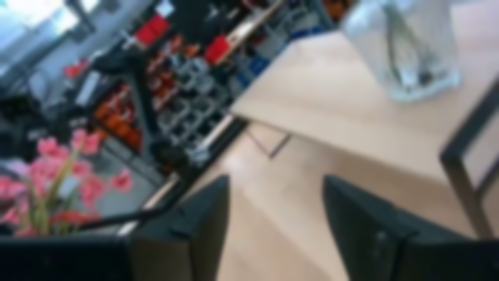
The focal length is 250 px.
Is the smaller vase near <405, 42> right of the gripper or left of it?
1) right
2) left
1
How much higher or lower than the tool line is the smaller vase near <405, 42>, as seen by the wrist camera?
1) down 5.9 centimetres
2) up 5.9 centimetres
2
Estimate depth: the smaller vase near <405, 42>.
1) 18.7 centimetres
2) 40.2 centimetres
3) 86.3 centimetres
1
